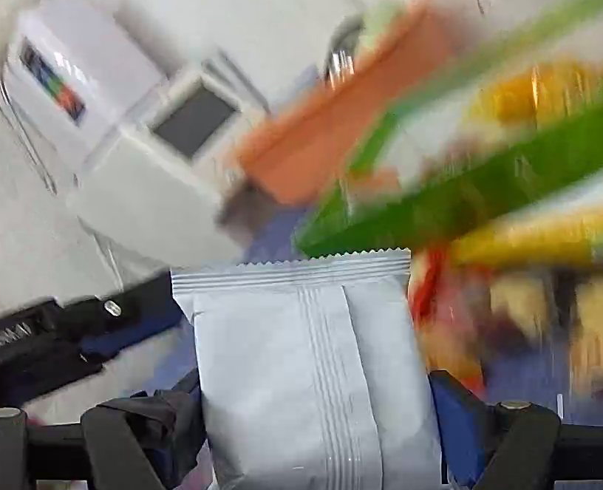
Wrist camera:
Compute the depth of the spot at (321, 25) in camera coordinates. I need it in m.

The depth is 0.786 m.

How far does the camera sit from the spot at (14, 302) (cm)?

Approximately 106.7 cm.

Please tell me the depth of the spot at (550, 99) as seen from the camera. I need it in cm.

I'd say 32.8 cm.

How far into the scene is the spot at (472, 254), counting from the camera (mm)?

Estimated at 225 mm.

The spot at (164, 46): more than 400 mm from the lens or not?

Yes

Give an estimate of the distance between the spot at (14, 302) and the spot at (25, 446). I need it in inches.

45.3 in

